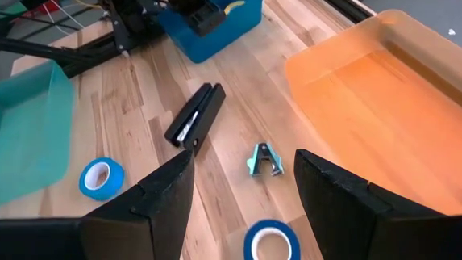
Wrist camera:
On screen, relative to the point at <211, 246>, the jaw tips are higher.
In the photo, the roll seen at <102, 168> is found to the left of the gripper.
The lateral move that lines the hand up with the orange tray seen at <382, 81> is 22.5 cm to the right.
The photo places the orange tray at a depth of 38.5 cm.
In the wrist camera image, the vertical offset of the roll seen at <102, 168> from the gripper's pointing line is 16.3 cm down.
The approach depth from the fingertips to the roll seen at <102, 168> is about 25.3 cm.
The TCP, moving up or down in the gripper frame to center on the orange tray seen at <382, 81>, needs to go 3.4 cm down.
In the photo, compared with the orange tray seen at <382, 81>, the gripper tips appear lower.
